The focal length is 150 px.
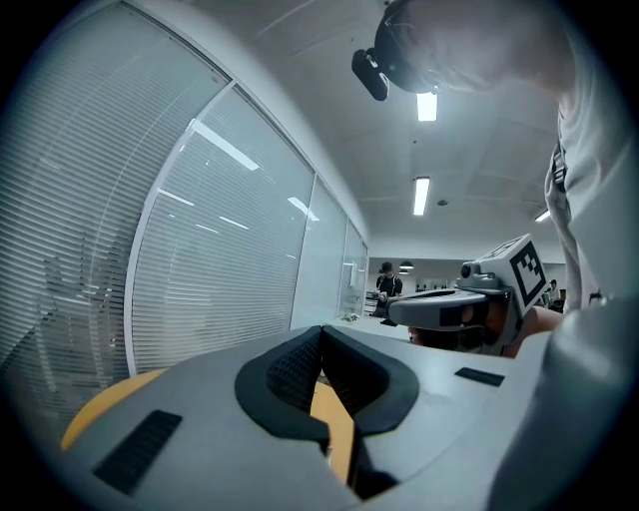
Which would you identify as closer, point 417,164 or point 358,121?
point 358,121

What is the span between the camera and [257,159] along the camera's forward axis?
2.980 feet

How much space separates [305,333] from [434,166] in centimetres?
374.7

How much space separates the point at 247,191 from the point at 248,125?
0.500 meters

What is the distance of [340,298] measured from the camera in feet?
7.608

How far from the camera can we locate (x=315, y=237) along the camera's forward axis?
1609 mm

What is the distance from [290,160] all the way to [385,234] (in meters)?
3.589

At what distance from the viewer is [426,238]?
12.036 feet

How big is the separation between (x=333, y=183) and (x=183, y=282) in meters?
2.033

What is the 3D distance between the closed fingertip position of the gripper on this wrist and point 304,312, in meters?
1.451

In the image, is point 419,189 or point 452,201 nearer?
point 419,189

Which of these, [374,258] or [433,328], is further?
[374,258]

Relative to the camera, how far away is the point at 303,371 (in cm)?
7.8

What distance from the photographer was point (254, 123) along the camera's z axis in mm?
830

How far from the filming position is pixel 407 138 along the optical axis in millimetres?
1960

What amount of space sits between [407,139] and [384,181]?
1.099 metres

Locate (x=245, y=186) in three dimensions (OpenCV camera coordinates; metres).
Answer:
(-0.478, -0.447, 0.853)

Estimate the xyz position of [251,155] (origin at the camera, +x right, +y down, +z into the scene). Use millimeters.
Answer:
(-469, -689, 862)

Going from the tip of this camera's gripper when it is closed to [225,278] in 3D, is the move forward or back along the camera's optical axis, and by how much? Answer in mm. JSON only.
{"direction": "forward", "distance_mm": 655}

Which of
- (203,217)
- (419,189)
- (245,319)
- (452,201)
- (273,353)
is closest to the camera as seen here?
(273,353)

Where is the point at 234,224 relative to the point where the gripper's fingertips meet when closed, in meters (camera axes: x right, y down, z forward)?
(-0.514, -0.243, 0.698)

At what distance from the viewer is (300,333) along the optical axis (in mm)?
95

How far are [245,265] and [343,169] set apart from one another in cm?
232.7

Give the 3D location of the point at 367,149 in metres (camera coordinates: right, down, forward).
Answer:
(0.875, -1.966, 2.360)

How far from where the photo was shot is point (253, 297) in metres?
0.936

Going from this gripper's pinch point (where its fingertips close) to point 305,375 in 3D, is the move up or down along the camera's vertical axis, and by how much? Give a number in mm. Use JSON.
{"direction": "down", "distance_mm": 21}

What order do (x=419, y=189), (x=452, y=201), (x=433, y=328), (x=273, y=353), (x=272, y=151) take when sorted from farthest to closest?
(x=452, y=201), (x=419, y=189), (x=272, y=151), (x=433, y=328), (x=273, y=353)
